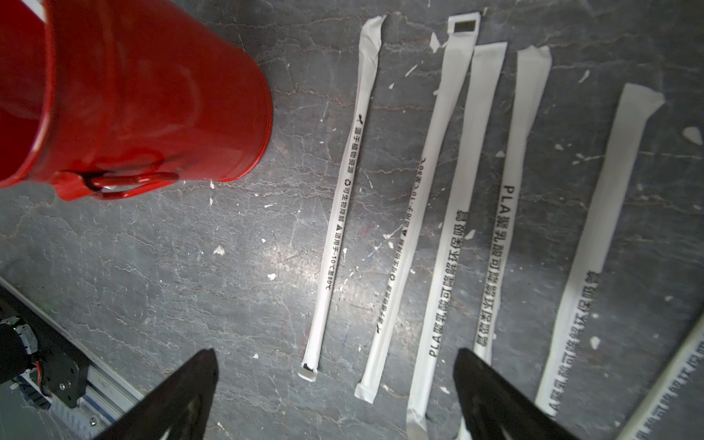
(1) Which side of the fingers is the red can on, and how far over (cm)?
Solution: 7.9 left
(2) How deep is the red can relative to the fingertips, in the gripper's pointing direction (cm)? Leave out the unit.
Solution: 4.0
